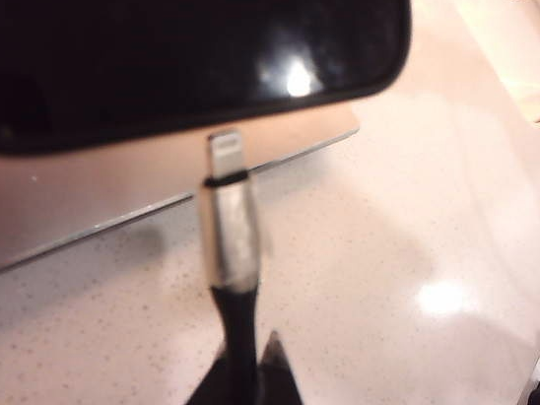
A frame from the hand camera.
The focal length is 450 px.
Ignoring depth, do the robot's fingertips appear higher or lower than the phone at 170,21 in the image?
In the image, the robot's fingertips appear lower than the phone at 170,21.
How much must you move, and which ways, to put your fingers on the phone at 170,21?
For the jaws to reach the phone at 170,21, they need to travel 0.8 centimeters to the left, 6.7 centimeters up and 0.3 centimeters back.
